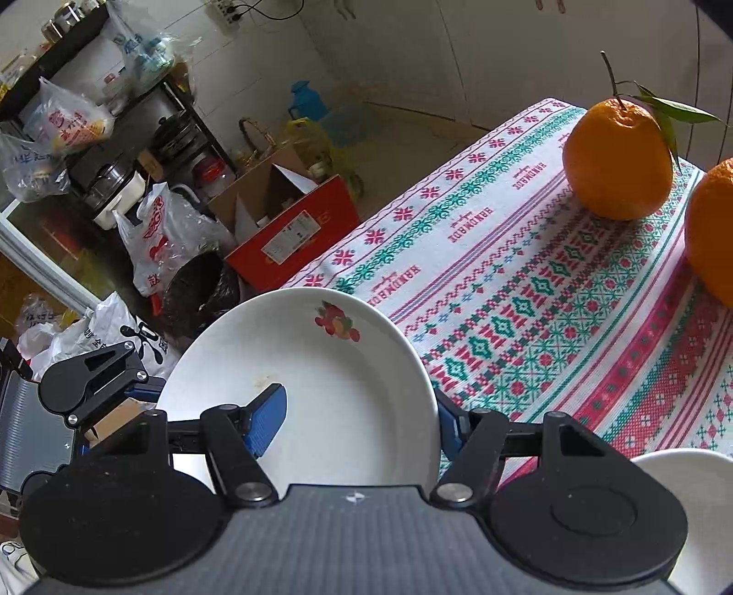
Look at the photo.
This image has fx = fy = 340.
Tell me if pixel [548, 320] is farther away than the red box. Write 1 for yes and 0 for no.
Answer: 0
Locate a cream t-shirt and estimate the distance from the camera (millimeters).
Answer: I can't find the cream t-shirt in this picture.
How far away from the viewer does the plate near [330, 380] sit, in millimeters? Answer in a sentence.
Answer: The plate near [330, 380] lies at roughly 170 mm from the camera.
